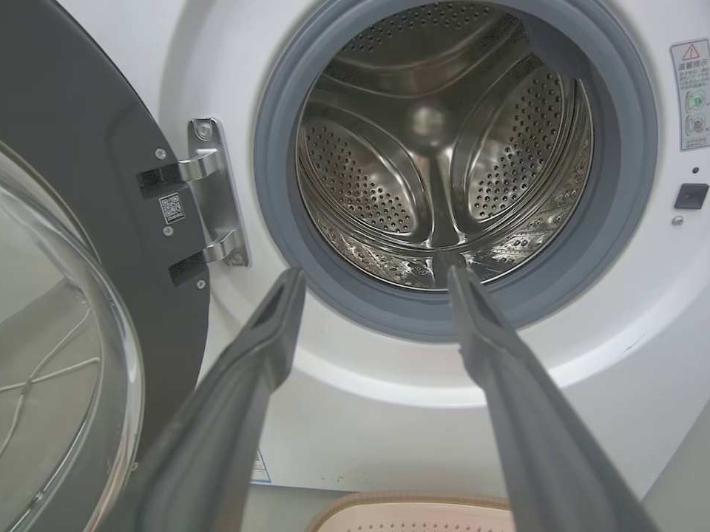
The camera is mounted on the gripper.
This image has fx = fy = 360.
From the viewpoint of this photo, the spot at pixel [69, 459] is 10.1 inches away.
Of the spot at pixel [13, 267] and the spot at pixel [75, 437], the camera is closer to the spot at pixel [13, 267].
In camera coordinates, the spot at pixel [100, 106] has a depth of 9.1 inches.
